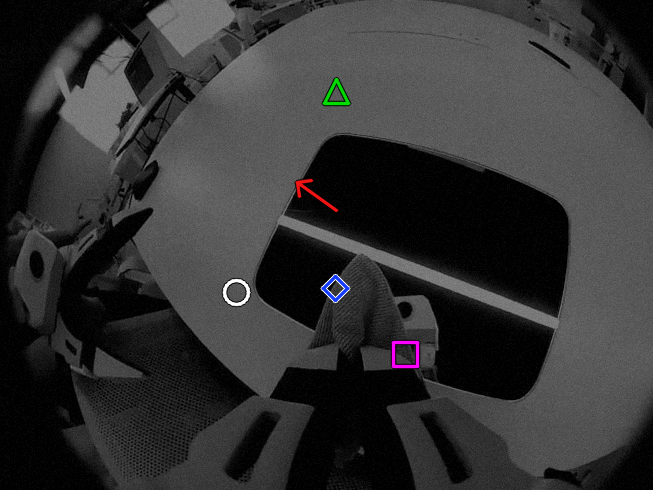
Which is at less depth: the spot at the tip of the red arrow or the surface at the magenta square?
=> The surface at the magenta square.
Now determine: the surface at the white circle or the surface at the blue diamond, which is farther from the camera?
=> The surface at the white circle.
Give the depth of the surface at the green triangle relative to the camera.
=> About 22.6 cm.
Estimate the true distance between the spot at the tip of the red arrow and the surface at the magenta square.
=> About 16.4 cm.
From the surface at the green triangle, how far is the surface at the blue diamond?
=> About 24.6 cm.
